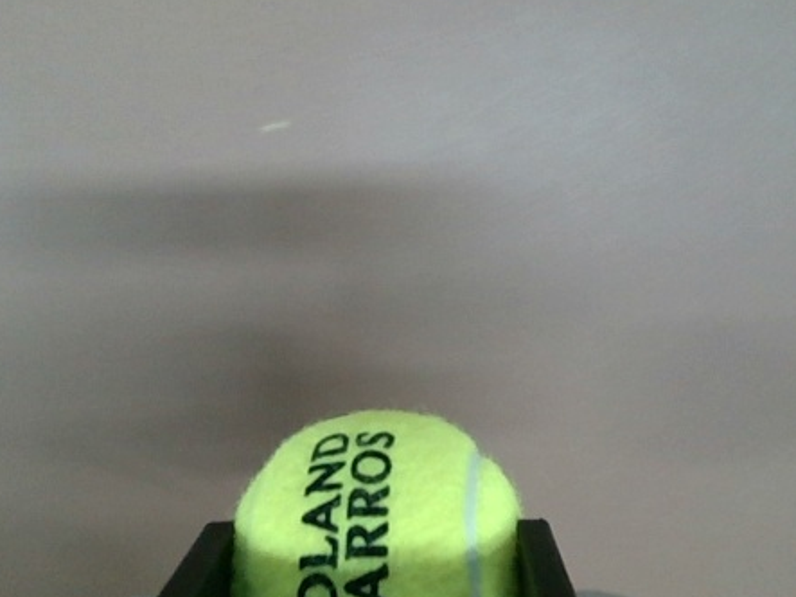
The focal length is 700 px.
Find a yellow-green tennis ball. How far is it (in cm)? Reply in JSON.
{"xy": [378, 567], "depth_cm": 12.3}
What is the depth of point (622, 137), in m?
0.299
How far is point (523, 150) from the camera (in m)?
0.300
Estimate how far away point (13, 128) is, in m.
0.296
